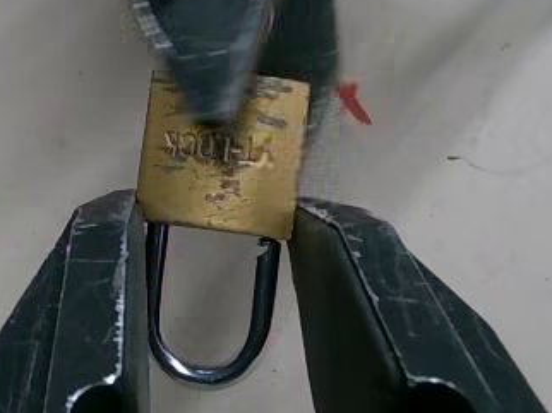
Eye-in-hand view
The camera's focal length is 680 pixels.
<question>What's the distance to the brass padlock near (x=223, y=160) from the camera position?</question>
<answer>The camera sees the brass padlock near (x=223, y=160) at a depth of 9.7 cm.</answer>
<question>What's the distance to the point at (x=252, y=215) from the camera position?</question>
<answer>The camera sees the point at (x=252, y=215) at a depth of 9.8 cm.</answer>
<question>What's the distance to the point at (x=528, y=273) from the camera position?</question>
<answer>The camera sees the point at (x=528, y=273) at a depth of 18.7 cm.</answer>
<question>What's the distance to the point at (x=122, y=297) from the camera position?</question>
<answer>The camera sees the point at (x=122, y=297) at a depth of 6.8 cm.</answer>
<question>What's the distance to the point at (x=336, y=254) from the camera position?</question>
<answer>The camera sees the point at (x=336, y=254) at a depth of 8.3 cm.</answer>
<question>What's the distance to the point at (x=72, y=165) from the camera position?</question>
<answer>The camera sees the point at (x=72, y=165) at a depth of 17.8 cm.</answer>
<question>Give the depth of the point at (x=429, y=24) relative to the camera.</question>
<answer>Seen from the camera, the point at (x=429, y=24) lies at a depth of 21.1 cm.</answer>
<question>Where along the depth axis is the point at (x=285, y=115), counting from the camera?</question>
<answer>In camera coordinates, the point at (x=285, y=115) has a depth of 10.1 cm.</answer>
